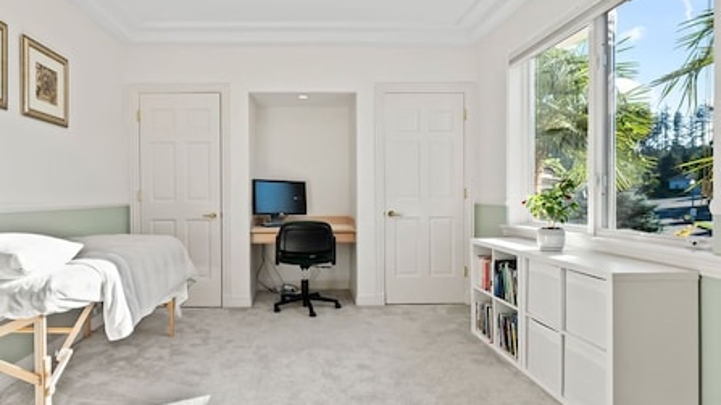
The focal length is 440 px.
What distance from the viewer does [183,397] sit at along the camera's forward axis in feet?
7.25

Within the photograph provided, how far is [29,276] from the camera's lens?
1.45 metres

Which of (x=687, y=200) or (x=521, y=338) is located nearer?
(x=687, y=200)

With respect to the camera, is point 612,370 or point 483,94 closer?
point 612,370

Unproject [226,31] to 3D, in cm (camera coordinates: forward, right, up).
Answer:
(386, -123, 156)

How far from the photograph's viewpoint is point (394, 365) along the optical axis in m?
2.77

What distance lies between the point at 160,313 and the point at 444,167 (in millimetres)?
2989

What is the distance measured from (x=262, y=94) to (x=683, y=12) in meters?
3.11

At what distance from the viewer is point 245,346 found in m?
3.03

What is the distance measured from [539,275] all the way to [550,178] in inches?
43.5

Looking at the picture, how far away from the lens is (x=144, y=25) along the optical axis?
3691 millimetres

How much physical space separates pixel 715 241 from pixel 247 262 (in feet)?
10.9

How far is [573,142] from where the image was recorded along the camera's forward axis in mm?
3156

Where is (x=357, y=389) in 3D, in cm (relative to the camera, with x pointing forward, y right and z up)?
(240, -3, -103)

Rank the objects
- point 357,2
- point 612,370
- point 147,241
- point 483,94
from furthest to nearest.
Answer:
point 483,94
point 357,2
point 147,241
point 612,370

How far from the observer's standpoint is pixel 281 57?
409cm

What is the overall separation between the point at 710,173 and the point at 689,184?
0.35 ft

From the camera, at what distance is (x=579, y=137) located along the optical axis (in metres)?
3.08

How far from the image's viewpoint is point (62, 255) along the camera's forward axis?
5.31 ft

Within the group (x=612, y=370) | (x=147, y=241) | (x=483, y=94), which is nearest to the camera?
(x=612, y=370)

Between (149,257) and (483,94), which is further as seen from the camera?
(483,94)

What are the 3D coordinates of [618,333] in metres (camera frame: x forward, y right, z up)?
(2.01, 1.09, -0.56)

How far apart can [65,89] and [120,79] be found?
0.98 metres
